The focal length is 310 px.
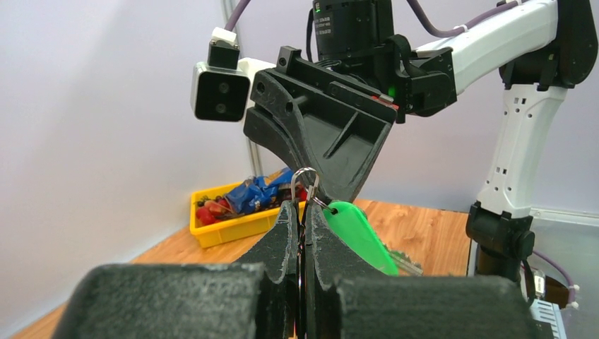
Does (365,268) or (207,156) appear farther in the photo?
(207,156)

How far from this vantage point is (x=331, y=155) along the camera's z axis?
17.7 cm

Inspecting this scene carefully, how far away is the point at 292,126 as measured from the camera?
19.1 cm

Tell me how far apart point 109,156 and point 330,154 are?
71.1 cm

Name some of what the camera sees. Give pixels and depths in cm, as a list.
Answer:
- bright green plastic tag [357, 236]: 14.2 cm

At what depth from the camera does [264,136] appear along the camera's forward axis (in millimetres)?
224

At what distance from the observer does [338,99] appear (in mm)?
205

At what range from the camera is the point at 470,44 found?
1.057 feet

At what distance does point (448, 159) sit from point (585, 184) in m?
0.286

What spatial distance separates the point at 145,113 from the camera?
0.770 meters

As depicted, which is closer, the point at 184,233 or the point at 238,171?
the point at 184,233

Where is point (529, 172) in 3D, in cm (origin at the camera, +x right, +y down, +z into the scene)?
(33.2, 0.0, 44.6)

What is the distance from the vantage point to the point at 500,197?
18.26 inches

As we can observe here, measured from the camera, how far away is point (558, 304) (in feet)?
1.581

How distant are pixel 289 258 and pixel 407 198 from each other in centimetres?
87.2

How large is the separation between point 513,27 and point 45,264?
888 millimetres

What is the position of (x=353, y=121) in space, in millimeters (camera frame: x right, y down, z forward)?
(31, -33, 197)

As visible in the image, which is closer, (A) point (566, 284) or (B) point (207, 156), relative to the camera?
(A) point (566, 284)
